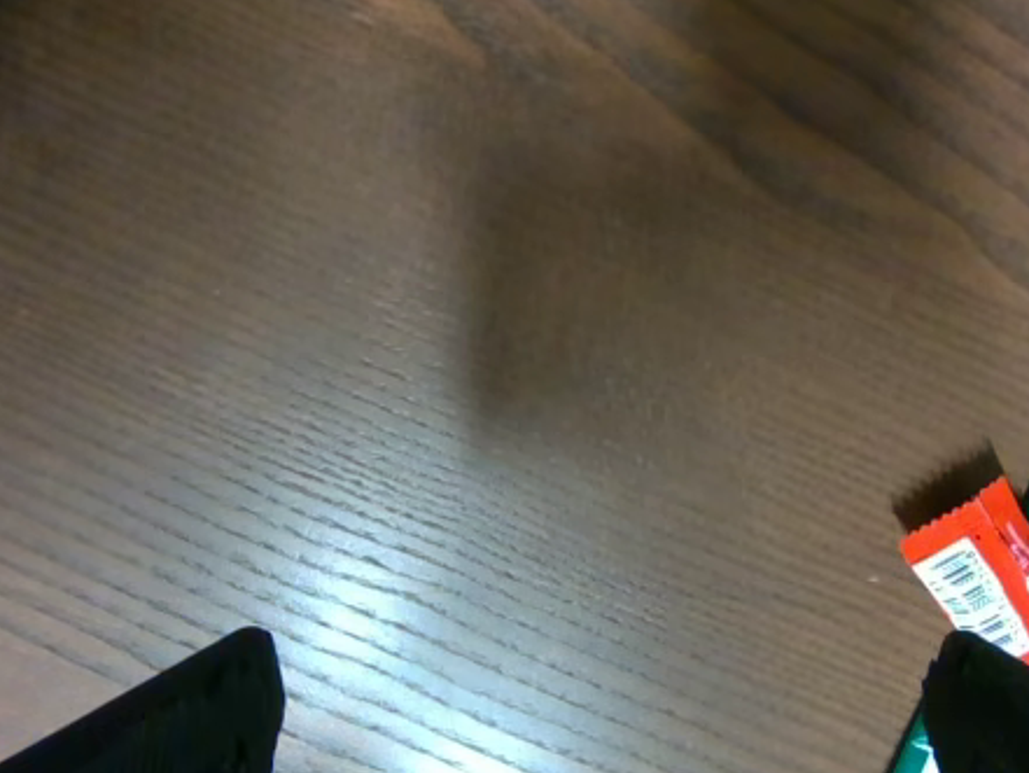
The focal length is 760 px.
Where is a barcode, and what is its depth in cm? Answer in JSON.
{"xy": [957, 577], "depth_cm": 19.2}
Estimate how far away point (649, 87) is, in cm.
19.1
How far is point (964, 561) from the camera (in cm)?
19.1
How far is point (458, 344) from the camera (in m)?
0.194
